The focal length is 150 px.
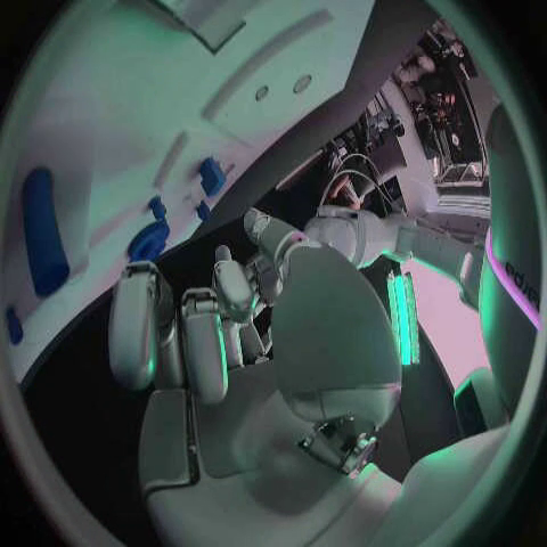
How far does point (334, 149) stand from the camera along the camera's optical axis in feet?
3.475

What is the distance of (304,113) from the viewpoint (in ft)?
0.566

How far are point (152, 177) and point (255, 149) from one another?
14.6 centimetres

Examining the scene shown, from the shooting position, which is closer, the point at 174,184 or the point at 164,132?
the point at 164,132

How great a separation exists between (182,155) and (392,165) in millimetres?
1527

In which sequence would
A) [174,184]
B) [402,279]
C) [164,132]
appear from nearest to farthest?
[164,132] → [174,184] → [402,279]

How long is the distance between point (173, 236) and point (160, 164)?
0.175 m

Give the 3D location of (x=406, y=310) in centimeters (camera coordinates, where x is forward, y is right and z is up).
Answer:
(53.8, 63.8, -13.4)

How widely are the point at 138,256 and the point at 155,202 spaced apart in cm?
7.1

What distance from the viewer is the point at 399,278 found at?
0.574 metres

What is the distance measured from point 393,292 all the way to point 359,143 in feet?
1.874

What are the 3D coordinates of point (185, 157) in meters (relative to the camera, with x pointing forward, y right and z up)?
(0.106, -0.072, 0.080)

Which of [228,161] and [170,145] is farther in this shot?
[228,161]

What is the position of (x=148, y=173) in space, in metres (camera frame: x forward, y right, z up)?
(0.090, -0.095, 0.064)

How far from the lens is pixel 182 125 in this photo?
0.259 feet

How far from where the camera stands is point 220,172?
5.20 inches

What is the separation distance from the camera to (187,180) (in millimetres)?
140

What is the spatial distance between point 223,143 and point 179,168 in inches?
1.90

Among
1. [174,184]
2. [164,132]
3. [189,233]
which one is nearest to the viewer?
[164,132]

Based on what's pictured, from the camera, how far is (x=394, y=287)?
58.8cm

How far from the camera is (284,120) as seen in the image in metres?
0.160

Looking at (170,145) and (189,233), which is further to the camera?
(189,233)

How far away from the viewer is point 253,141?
0.547 ft
